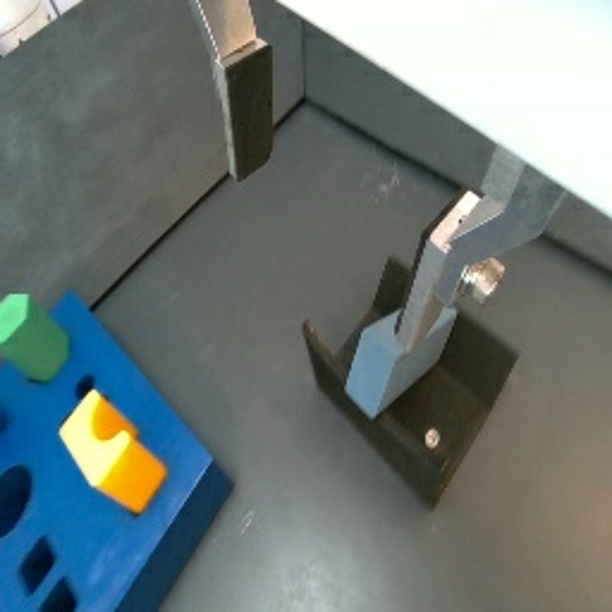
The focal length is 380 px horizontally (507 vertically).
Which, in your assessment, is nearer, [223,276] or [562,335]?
[562,335]

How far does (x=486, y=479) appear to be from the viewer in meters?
0.28

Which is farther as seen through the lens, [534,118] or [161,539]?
[161,539]

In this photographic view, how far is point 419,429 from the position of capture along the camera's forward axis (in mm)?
296

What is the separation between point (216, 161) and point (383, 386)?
342mm

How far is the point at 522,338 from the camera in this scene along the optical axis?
319mm

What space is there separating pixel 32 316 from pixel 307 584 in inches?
10.82

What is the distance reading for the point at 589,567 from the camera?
9.53 inches

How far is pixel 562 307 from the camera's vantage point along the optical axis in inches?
12.74

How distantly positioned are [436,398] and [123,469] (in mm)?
235

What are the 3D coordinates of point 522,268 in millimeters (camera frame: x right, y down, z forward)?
(209, -28, 347)

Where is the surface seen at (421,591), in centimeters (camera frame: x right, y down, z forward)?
(8.5, 14.6, 25.5)

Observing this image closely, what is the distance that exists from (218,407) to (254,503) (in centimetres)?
7.7

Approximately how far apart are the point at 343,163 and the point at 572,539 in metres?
0.35

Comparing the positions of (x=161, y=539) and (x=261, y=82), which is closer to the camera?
(x=261, y=82)

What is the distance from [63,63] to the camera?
0.41m

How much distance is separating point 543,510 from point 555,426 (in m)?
0.05

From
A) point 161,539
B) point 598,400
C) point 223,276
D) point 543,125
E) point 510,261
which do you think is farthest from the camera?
point 223,276

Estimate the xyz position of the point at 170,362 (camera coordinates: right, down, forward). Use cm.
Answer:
(-13.0, 4.1, 38.1)

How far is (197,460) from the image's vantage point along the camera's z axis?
275 mm

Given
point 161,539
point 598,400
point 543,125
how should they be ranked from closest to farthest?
1. point 543,125
2. point 161,539
3. point 598,400

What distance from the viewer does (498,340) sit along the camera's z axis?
28.3 centimetres

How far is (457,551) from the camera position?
10.26 inches
